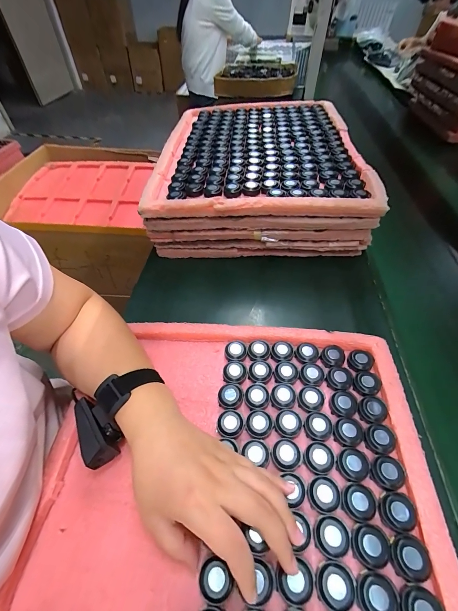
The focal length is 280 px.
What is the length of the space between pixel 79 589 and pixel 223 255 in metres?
0.447

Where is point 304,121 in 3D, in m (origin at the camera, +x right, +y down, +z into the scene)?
(0.175, -0.428, 0.639)

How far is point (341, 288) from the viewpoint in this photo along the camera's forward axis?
1.647 ft

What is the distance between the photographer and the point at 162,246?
0.502 metres

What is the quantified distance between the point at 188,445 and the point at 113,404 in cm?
8.5

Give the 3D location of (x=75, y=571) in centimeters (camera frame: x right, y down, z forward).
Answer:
(-13.2, 23.0, 23.8)

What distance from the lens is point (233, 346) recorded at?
36.3 centimetres

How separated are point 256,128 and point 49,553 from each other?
76.9cm

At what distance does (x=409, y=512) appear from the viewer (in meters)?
0.243

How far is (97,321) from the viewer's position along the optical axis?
1.092ft

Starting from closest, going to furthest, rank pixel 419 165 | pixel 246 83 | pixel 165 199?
1. pixel 165 199
2. pixel 419 165
3. pixel 246 83

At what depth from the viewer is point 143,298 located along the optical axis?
0.597 metres

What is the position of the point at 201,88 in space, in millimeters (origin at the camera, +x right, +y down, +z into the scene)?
(-196, -1536, 1950)

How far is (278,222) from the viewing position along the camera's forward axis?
0.430 meters

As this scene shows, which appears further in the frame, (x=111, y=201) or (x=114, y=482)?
(x=111, y=201)

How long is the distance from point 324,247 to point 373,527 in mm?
380

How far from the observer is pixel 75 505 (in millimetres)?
268

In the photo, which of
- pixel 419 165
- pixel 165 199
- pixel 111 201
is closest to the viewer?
pixel 165 199

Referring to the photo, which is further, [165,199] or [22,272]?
[165,199]

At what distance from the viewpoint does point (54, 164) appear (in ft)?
3.219

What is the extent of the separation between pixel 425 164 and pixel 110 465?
118.5cm

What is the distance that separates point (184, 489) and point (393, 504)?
0.190 m
